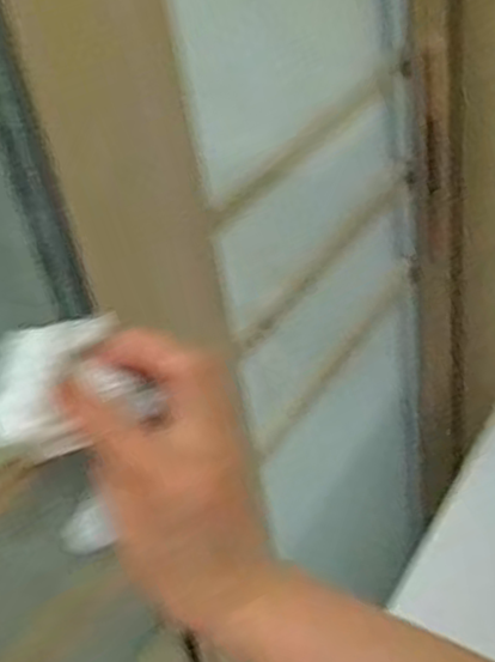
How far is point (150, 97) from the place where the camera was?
1.190ft

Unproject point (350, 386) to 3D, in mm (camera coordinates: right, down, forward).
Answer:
(110, 58, 911)

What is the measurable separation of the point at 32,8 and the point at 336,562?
73.8cm

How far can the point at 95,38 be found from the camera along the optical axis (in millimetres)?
346

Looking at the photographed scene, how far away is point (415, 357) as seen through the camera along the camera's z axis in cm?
90.8

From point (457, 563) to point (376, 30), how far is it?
0.60 meters

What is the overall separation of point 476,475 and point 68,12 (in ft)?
2.47

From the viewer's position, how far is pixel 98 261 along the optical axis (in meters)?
0.38

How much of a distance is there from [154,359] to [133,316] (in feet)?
0.07

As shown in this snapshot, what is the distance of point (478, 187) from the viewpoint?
0.86m

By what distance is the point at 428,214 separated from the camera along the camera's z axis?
82.6cm

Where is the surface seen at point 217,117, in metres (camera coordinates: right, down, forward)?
(-0.029, -0.207, 0.846)

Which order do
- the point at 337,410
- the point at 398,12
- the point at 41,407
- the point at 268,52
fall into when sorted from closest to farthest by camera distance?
the point at 41,407 → the point at 398,12 → the point at 268,52 → the point at 337,410

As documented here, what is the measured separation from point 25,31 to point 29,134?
39 millimetres

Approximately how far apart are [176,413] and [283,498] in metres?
0.58

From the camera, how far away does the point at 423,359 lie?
91.9 cm

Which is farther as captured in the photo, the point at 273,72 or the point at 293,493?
the point at 293,493

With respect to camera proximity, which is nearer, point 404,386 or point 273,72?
point 273,72

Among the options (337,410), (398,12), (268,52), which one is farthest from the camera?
(337,410)

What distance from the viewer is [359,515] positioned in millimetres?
952

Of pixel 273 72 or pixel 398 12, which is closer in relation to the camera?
pixel 398 12

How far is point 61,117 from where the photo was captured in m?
0.35

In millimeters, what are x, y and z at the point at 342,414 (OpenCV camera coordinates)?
(102, 89, 919)
